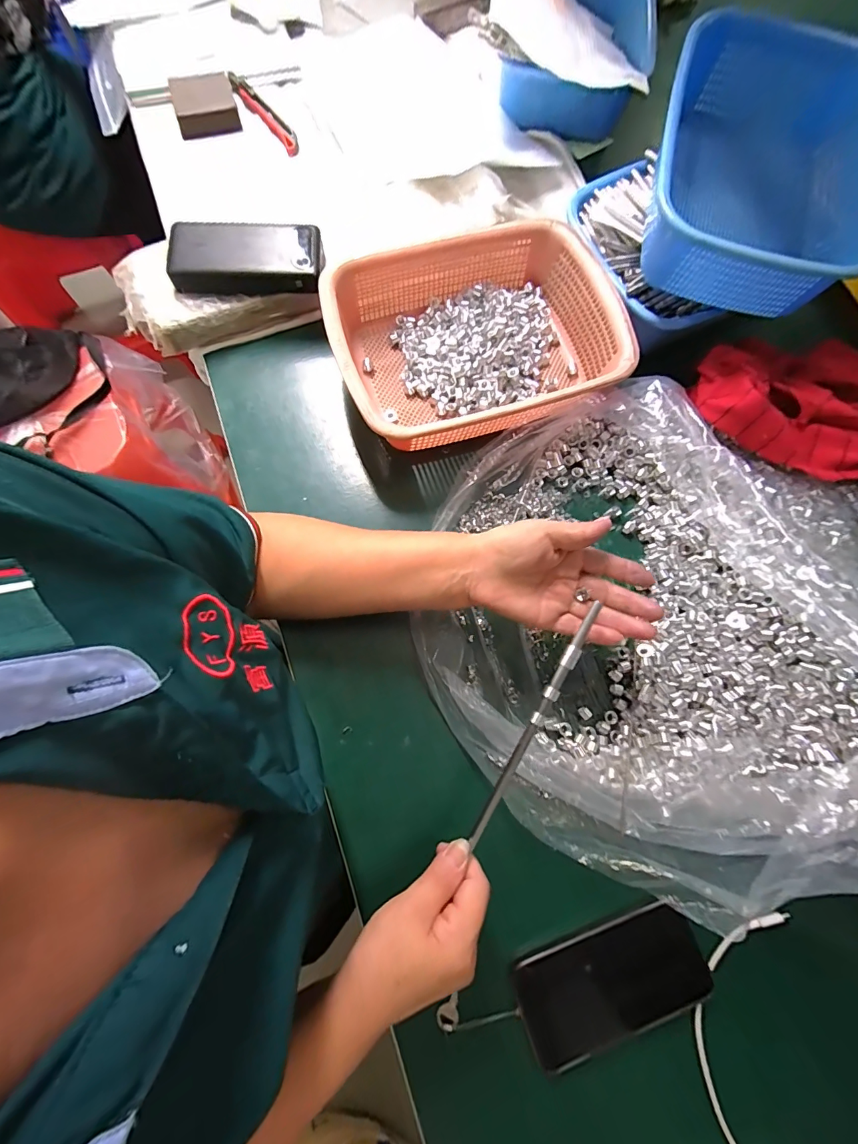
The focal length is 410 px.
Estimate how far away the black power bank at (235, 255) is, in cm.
43.9
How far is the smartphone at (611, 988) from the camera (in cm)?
35.1
